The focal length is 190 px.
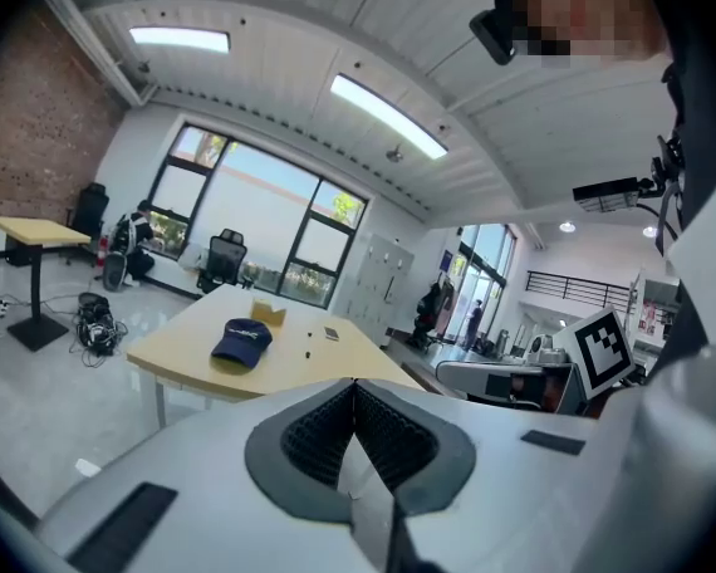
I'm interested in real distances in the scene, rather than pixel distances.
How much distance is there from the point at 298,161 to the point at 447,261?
3635mm

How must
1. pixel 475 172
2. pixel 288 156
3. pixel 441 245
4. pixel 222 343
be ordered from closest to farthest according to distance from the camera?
pixel 222 343, pixel 475 172, pixel 288 156, pixel 441 245

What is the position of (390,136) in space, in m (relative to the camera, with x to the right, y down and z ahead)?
(0.401, -1.830, 1.958)

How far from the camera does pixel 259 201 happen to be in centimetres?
268.1

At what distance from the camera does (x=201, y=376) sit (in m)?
0.34

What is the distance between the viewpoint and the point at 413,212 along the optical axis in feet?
11.20

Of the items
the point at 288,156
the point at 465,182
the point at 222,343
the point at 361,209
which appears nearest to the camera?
the point at 222,343

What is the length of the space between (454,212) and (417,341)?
242.4 cm

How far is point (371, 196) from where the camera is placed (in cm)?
319.6

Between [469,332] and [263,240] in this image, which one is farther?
[469,332]

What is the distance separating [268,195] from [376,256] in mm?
2000

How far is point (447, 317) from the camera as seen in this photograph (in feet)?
12.19

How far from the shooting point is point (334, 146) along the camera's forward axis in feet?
8.22

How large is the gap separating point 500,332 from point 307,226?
7088 millimetres

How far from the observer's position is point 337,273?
11.191 feet

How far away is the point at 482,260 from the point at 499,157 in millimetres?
4135

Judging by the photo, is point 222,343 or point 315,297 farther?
point 315,297

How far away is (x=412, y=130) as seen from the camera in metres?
1.36

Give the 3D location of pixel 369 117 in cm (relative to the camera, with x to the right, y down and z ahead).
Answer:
(14.9, -191.0, 173.5)

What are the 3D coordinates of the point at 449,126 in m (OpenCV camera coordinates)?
(0.912, -1.584, 1.458)

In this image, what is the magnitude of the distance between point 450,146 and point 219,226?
335.1cm

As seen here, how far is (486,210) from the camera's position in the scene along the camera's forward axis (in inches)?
94.31
